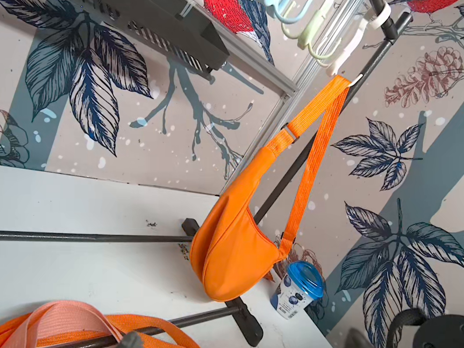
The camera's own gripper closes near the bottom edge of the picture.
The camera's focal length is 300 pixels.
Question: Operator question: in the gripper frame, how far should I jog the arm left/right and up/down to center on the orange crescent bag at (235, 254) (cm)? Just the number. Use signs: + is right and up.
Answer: [-0.8, -24.2]

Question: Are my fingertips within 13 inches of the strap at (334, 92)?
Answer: No

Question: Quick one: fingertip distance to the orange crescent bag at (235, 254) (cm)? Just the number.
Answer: 39.9

